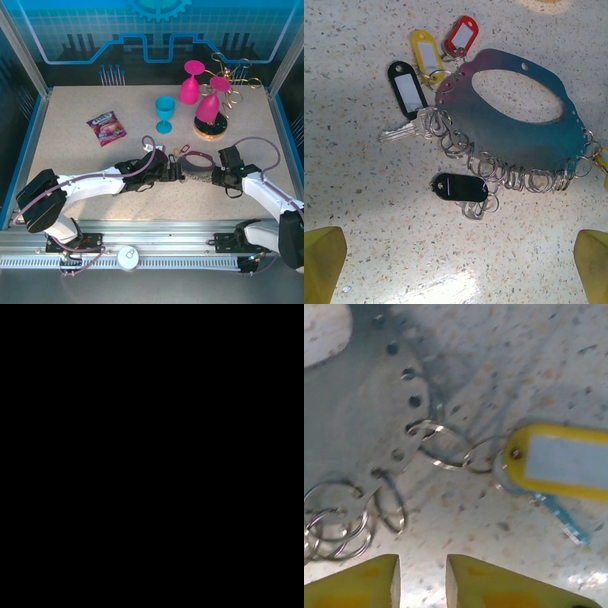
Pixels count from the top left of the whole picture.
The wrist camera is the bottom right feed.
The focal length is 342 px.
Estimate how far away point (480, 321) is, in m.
0.113
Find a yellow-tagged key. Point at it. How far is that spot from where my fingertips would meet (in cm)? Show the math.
Where the fingertips would meet: pixel (422, 571), depth: about 9.3 cm
Yellow-tagged key: pixel (583, 464), depth: about 10.9 cm
Ahead = object depth - fingertip depth = 10.9 - 9.3 = 1.6 cm
Right of the fingertips: about 5.2 cm
Down from the fingertips: about -2.9 cm
Straight-line distance = sqrt(ahead^2 + right^2 + down^2) = sqrt(1.6^2 + 5.2^2 + (-2.9)^2) = 6.2 cm
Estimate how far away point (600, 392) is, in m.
0.108
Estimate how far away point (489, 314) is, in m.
0.113
